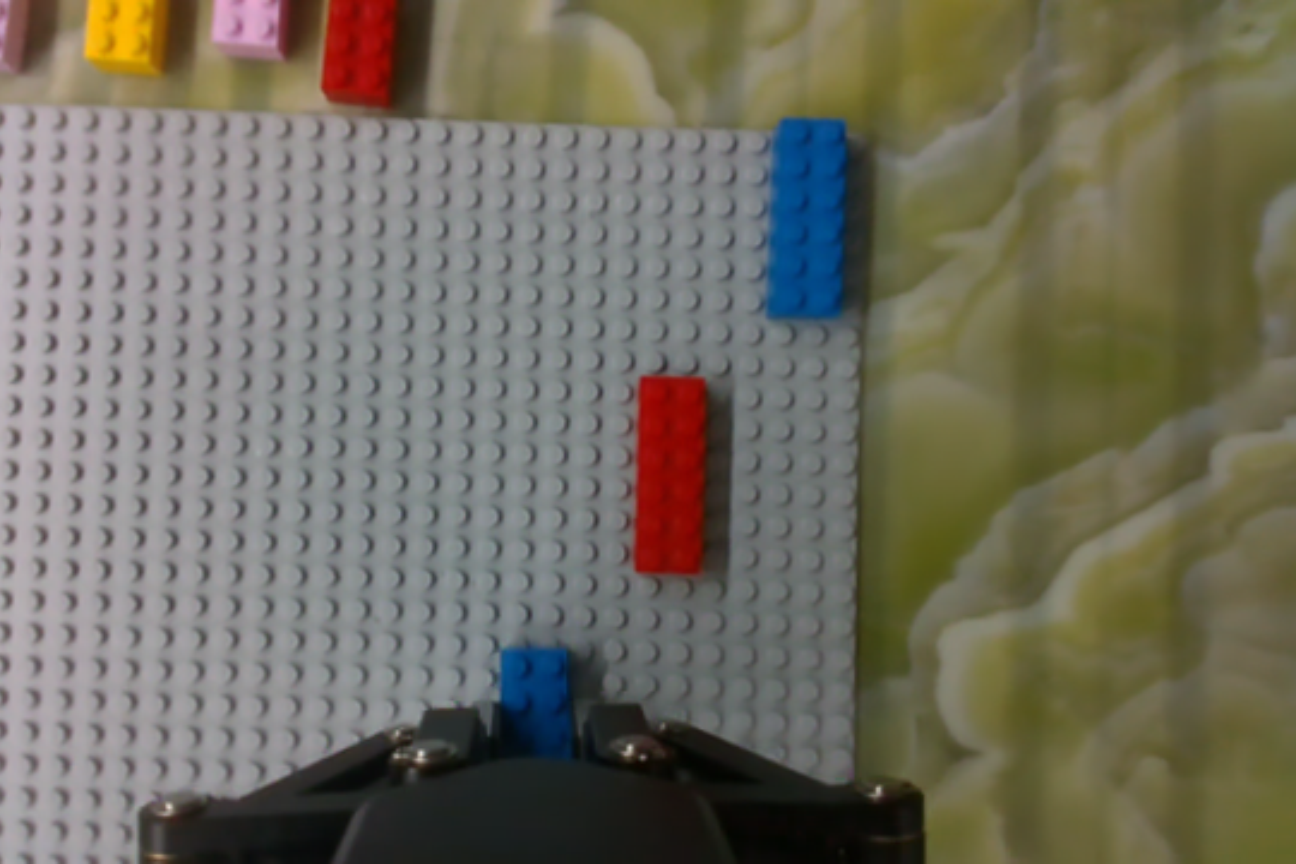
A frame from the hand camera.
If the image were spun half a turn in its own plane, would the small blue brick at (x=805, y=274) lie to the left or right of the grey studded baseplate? left
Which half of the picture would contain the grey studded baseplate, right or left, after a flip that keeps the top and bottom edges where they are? right
